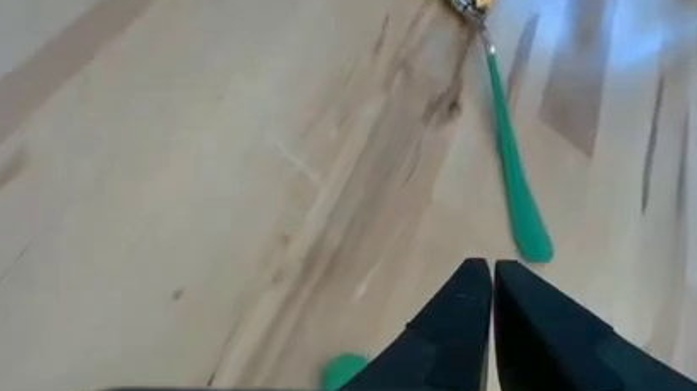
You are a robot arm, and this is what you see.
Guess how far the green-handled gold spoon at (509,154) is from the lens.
around 27.5 centimetres
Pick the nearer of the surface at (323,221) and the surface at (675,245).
the surface at (323,221)
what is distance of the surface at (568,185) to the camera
around 29.2 centimetres
